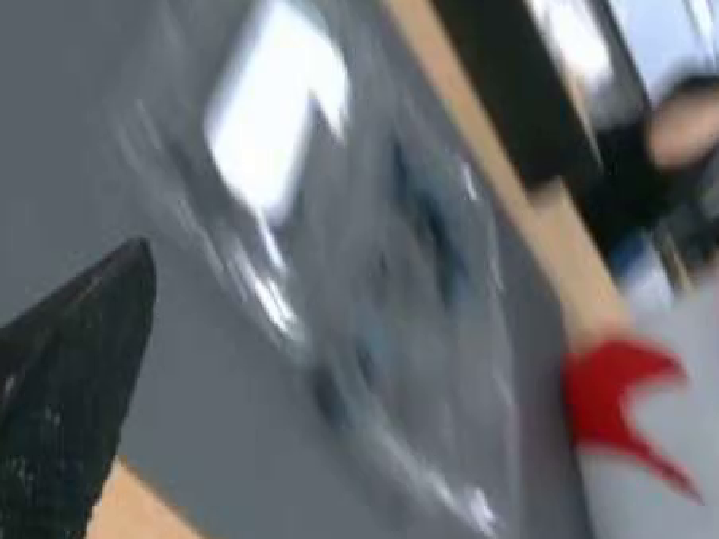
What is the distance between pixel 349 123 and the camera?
43.1cm

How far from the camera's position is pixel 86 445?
0.325 ft

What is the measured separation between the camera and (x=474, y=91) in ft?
2.41

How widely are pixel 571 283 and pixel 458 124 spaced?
8.73 inches

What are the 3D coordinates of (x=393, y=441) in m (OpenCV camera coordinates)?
(0.017, 0.058, 0.357)

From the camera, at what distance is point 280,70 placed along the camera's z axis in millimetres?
382

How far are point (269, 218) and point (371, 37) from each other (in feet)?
0.70

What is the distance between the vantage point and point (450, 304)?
47.1 centimetres

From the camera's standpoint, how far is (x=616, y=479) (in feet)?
1.83

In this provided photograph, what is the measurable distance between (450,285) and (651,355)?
18.9cm

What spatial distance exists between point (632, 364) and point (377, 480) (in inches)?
12.35

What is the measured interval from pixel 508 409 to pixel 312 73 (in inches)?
8.13

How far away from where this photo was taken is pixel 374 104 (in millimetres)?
472

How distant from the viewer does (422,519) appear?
358 mm

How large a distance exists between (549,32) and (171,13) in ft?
1.59

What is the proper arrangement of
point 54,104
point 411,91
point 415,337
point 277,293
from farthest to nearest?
point 411,91
point 415,337
point 277,293
point 54,104

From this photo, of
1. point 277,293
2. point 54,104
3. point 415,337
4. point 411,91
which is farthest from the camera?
point 411,91

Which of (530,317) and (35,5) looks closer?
(35,5)

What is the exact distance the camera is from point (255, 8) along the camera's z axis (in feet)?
1.25

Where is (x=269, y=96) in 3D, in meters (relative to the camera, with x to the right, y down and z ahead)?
(-0.041, -0.061, 0.364)

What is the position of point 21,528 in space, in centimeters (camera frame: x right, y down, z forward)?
(-3.5, 2.0, 8.4)

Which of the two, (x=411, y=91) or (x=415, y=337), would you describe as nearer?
(x=415, y=337)

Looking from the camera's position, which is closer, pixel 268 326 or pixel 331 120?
pixel 268 326
